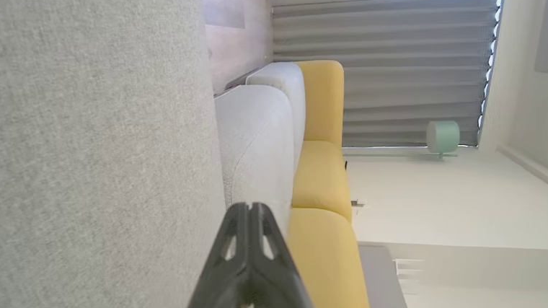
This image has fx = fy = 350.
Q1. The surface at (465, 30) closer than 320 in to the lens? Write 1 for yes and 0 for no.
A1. 1

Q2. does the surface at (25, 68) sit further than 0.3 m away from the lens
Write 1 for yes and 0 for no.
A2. 0

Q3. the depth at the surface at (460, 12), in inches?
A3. That's 131.1 in.

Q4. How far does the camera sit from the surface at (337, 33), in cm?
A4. Around 347.6 cm.

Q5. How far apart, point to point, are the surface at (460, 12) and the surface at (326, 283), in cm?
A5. Approximately 307.9 cm.

